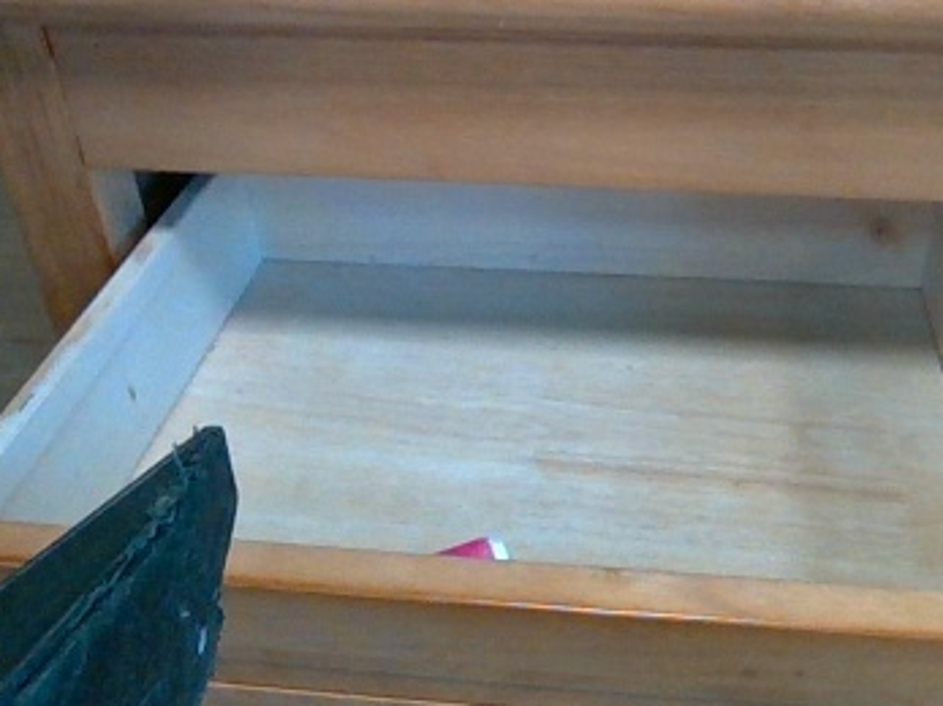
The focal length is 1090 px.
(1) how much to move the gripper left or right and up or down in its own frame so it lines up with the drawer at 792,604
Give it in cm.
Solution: right: 4.3 centimetres, down: 13.4 centimetres
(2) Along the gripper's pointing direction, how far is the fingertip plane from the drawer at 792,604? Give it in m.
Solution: roughly 0.096 metres
